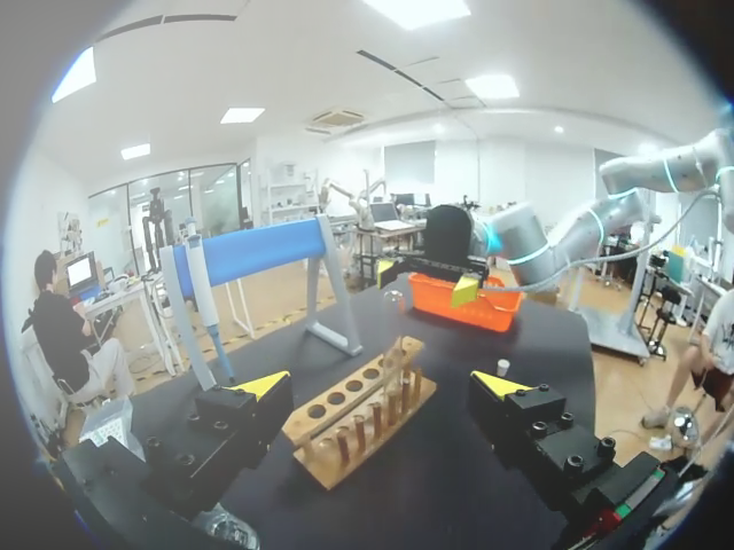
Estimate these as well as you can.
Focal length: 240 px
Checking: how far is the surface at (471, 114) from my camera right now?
9.7 ft
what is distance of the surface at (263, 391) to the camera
0.3 ft
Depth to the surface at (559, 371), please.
1.2 ft
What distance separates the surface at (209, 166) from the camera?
13.2 ft
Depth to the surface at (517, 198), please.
13.8 ft
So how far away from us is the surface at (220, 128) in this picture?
9.2 ft
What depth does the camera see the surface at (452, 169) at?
16.1 ft
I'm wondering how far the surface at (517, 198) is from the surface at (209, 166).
22.2 ft
